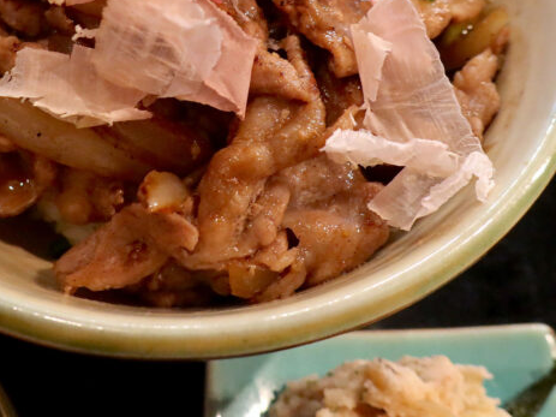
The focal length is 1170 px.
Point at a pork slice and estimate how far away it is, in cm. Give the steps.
Pixel: (250, 174)
Edges: (193, 266), (315, 99)
Span in the image = sqrt((315 - 193)^2 + (266 - 99)^2) = 207 px
Actual span: about 4.1 cm
Depth = focal length * actual span / span in the image = 1170 * 4.1 / 207 = 23.2 cm
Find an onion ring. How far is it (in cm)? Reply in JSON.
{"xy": [31, 118], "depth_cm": 24.3}
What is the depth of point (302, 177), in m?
0.239
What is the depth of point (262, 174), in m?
0.233
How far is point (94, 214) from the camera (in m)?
0.249
